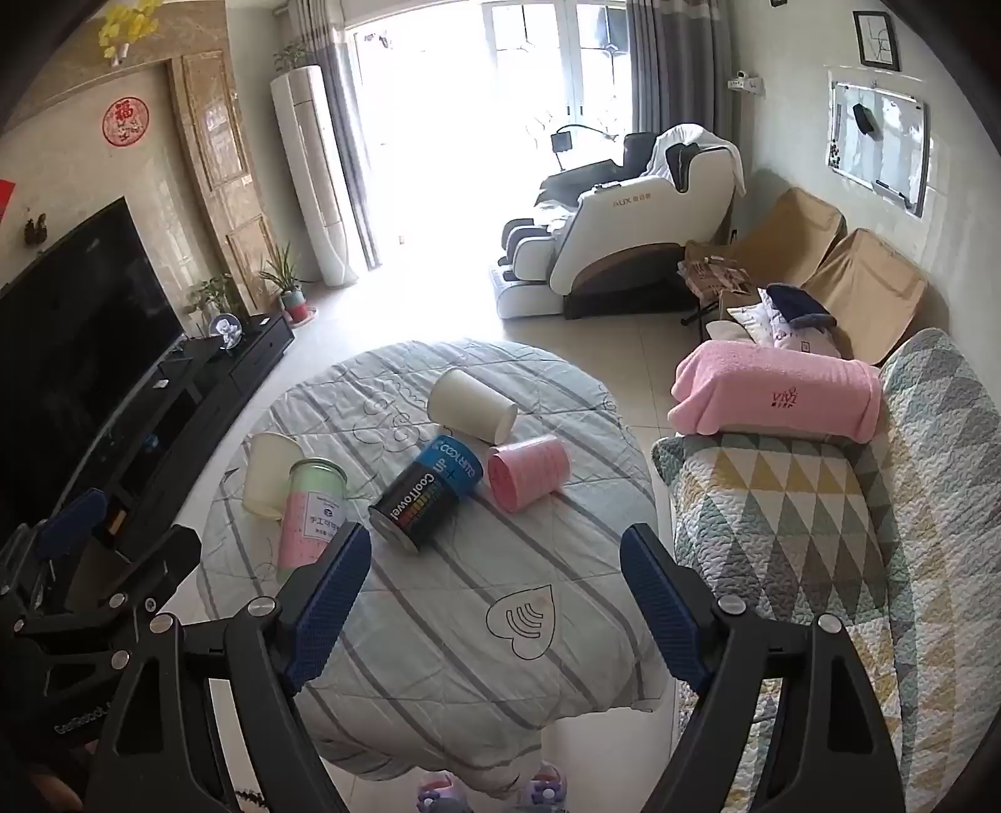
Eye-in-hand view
Input: After trading the spots of the pink cup at (526, 469) and the white cup at (273, 453), which way would the white cup at (273, 453) have moved in the picture, right or left?
Output: Right
Input: Which way must the camera pan, left or right, for the pink towel at (727, 382) to leave the frame without ever passing the middle?
Output: Left
Input: From the camera's view, is the claim 'the white cup at (273, 453) is not left of the pink cup at (526, 469)' mistaken?
Output: Yes
